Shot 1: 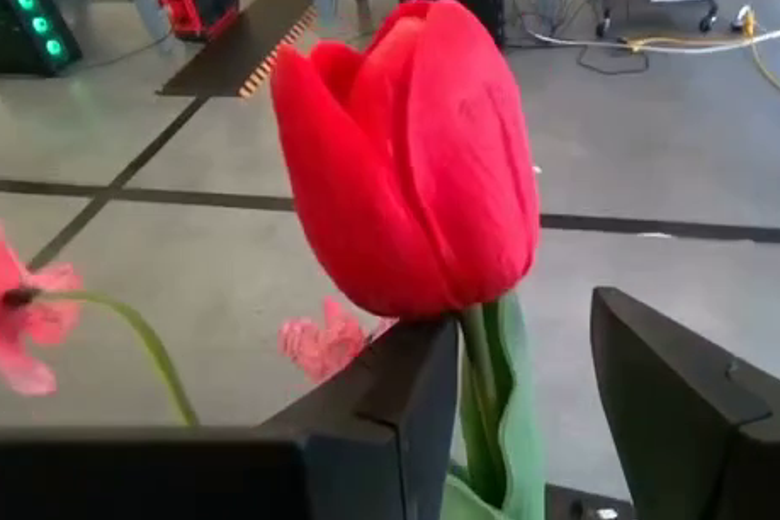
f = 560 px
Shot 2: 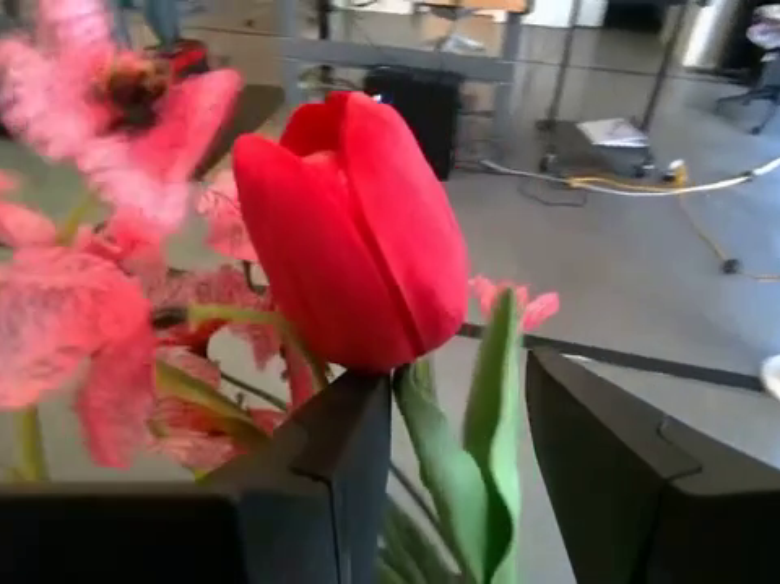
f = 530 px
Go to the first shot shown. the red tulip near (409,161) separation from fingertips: 4.2 centimeters
